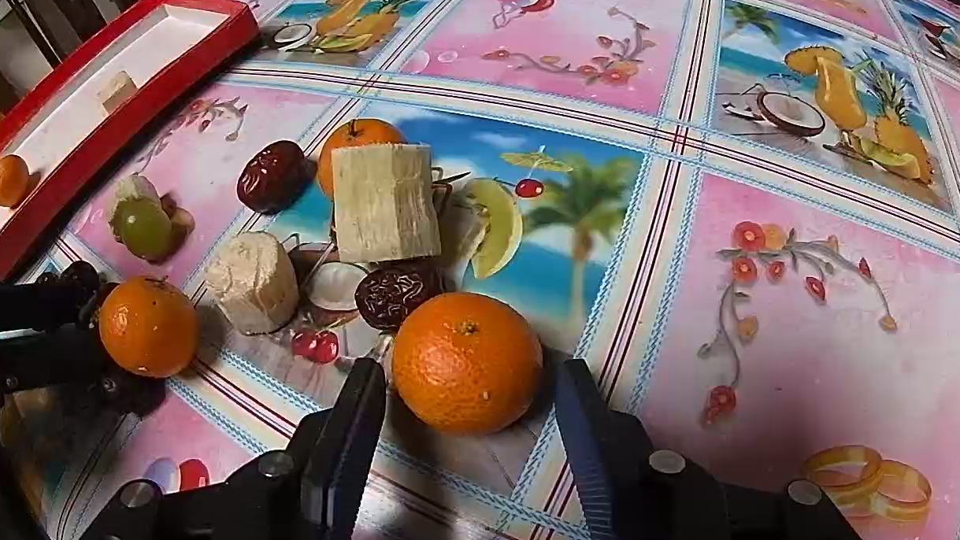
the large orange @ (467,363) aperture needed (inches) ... 1.4
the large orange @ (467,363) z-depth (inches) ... 4.2
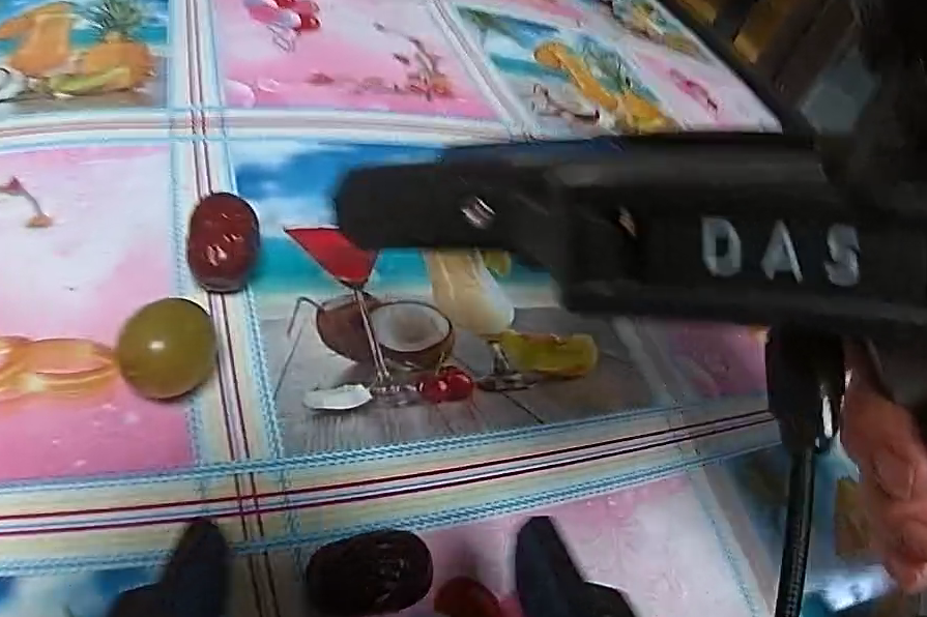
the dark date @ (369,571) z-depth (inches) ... 5.1
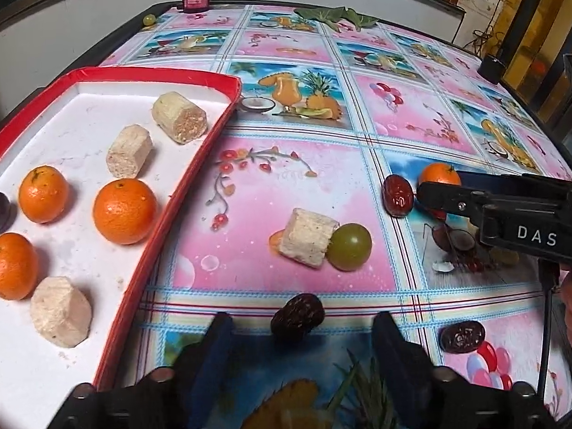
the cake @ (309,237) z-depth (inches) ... 5.6
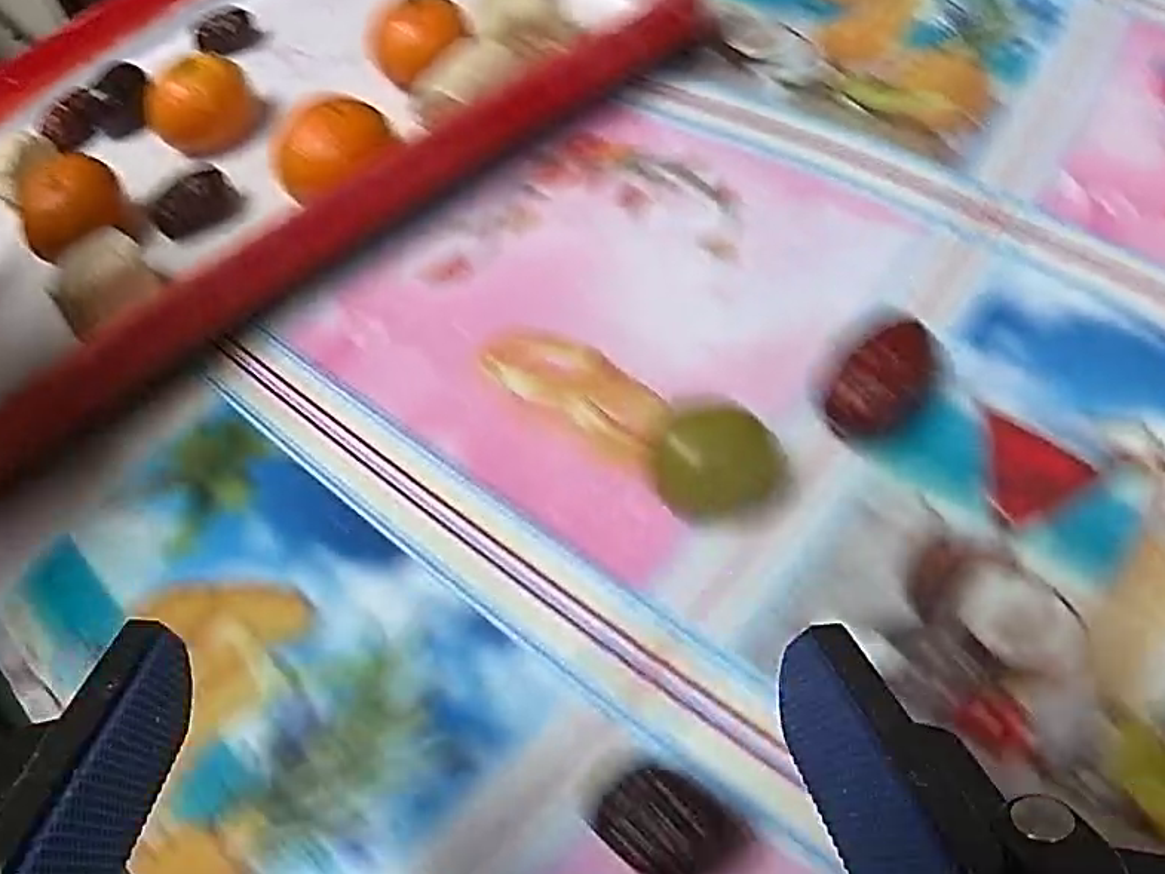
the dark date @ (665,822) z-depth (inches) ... 5.3
